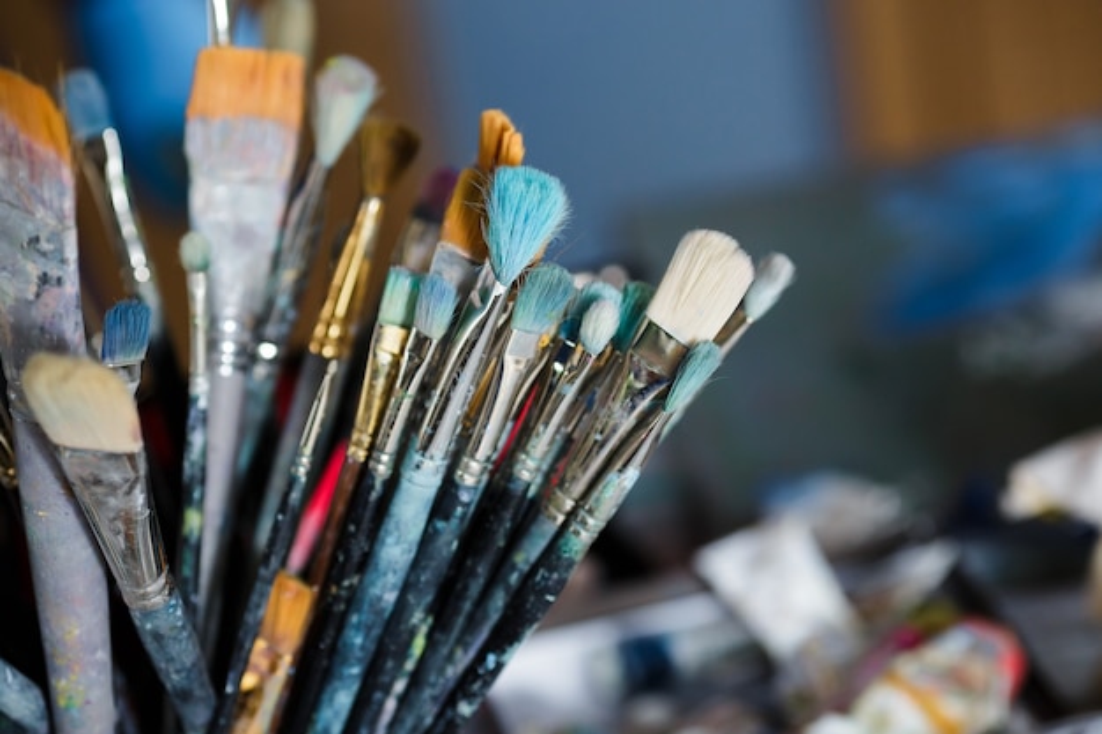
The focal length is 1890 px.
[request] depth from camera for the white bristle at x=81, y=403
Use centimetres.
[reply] In camera coordinates, the white bristle at x=81, y=403 has a depth of 44.1 centimetres.
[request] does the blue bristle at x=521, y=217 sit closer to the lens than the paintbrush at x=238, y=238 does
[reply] yes
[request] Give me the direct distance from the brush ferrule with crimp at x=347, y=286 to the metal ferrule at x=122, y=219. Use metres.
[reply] distance from the brush ferrule with crimp at x=347, y=286 to the metal ferrule at x=122, y=219 is roughly 0.084 metres
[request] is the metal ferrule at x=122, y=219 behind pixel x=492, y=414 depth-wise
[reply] yes
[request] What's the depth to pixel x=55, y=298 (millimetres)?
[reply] The distance from the camera to pixel x=55, y=298 is 494 millimetres.
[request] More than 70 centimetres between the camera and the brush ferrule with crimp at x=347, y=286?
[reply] no
